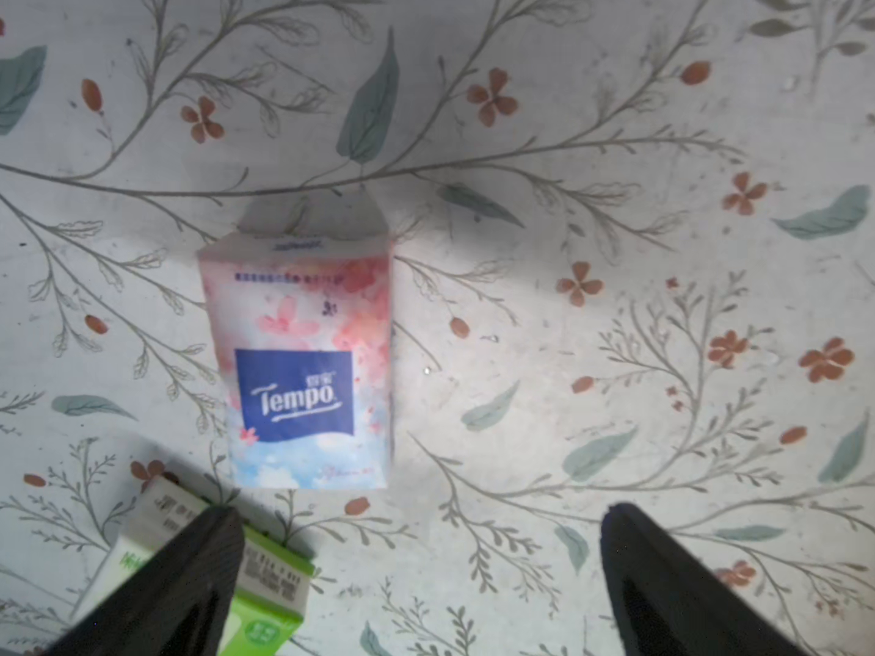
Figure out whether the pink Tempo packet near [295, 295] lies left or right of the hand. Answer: Left.
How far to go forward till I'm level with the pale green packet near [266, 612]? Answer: 2.3 cm.
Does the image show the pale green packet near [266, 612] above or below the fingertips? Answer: Below.
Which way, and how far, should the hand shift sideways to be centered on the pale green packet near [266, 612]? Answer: Left by 5.4 cm.
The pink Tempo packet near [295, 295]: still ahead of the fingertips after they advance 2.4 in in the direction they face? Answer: No.
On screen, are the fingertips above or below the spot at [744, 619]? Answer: Above.
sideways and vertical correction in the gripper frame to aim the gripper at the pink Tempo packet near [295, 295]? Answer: Left by 3.1 cm, then up by 3.9 cm.
